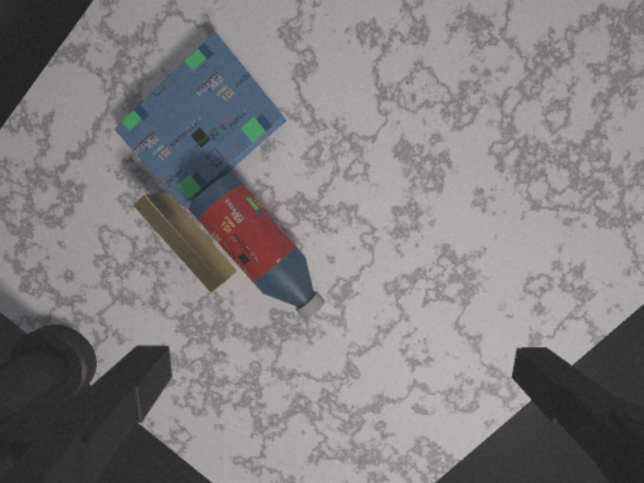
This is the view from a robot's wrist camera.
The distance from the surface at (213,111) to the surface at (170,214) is 0.112m.
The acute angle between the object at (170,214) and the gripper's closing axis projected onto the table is 50°.
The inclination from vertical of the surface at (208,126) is 90°.
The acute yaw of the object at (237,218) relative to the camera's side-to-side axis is 50°.
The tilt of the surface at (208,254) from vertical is 0°.
